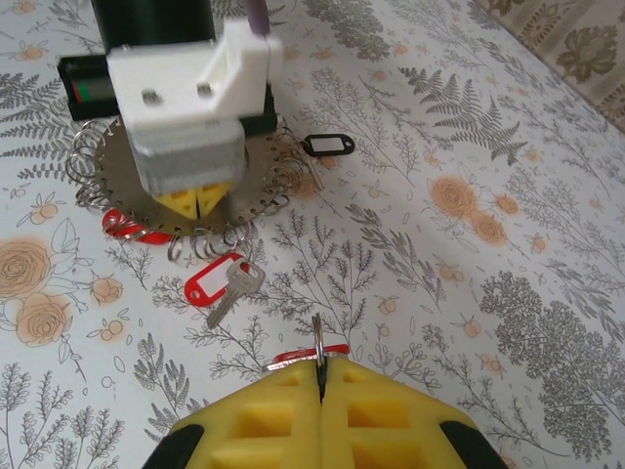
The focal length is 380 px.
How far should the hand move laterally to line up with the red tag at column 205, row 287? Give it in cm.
Left: 7.5 cm.
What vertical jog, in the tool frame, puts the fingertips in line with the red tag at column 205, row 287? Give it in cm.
Down: 7.2 cm.
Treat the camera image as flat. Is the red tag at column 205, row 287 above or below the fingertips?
Above.
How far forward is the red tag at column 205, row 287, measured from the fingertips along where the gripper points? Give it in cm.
Around 15.2 cm.
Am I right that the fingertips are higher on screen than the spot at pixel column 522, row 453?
Yes.
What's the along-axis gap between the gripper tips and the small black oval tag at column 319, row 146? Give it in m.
Around 0.271 m.
